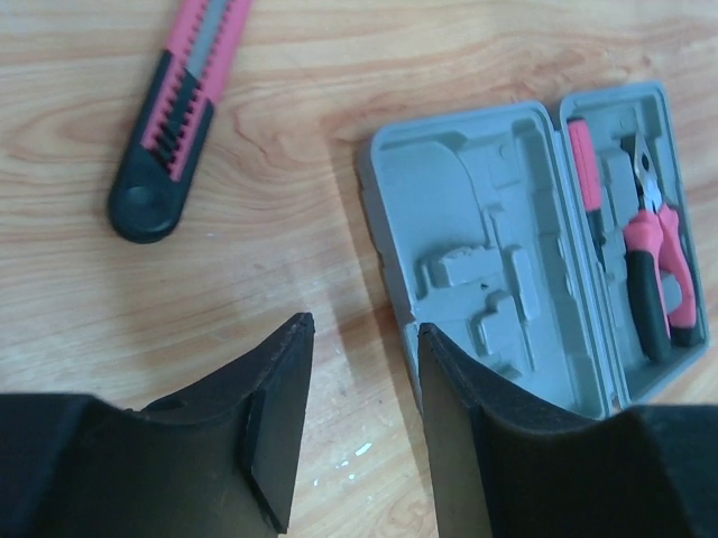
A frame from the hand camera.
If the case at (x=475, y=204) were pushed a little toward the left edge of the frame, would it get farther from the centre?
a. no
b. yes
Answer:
a.
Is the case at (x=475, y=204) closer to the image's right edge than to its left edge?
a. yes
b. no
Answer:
a.
